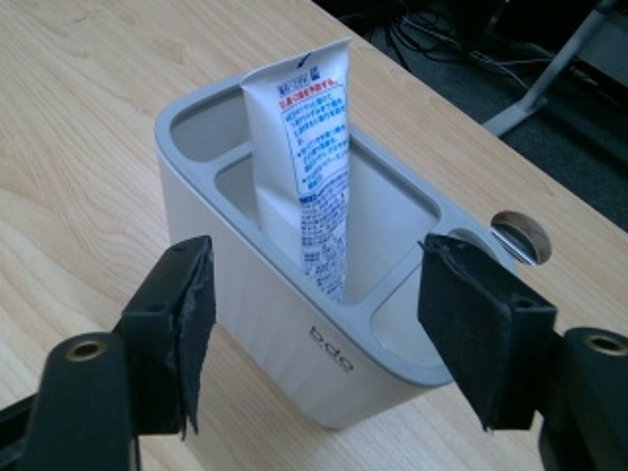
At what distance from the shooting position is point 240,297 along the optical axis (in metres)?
0.19

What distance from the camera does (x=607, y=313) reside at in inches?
12.66

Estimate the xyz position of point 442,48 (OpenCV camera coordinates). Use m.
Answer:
(0.502, -0.739, 1.713)

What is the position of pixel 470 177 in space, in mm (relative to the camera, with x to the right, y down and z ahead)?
(130, -49, 367)

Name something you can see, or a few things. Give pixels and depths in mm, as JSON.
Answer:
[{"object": "toothpaste tube", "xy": [307, 167], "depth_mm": 171}, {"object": "organizer", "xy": [281, 324], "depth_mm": 173}]

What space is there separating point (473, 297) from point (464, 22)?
189.7cm

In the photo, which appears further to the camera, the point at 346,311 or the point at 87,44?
the point at 87,44

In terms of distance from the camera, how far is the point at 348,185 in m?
0.21

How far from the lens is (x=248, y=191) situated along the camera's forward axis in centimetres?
18.9

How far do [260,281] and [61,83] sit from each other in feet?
0.89

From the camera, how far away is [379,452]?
229 mm

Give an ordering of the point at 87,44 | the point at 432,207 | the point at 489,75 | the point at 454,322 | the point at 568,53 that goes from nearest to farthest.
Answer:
the point at 454,322 < the point at 432,207 < the point at 87,44 < the point at 568,53 < the point at 489,75

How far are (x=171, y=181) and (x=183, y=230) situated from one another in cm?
3.3

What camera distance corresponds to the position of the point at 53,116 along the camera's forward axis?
29.9 centimetres

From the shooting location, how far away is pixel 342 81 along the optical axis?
17.6 centimetres

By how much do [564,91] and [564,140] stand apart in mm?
311

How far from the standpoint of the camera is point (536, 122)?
1.60 meters

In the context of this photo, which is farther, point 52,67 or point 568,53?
point 568,53
